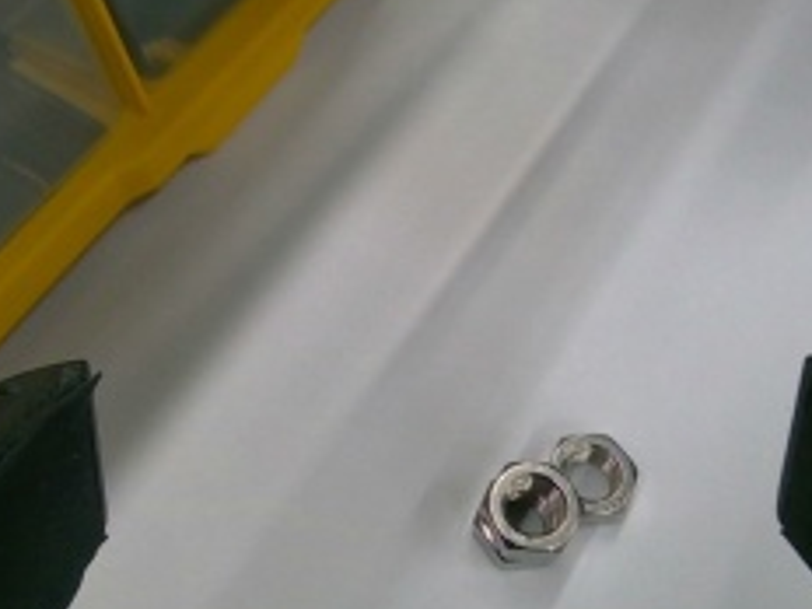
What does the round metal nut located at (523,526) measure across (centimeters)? about 2.4 cm
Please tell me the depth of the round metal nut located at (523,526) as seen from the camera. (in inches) about 7.3 in
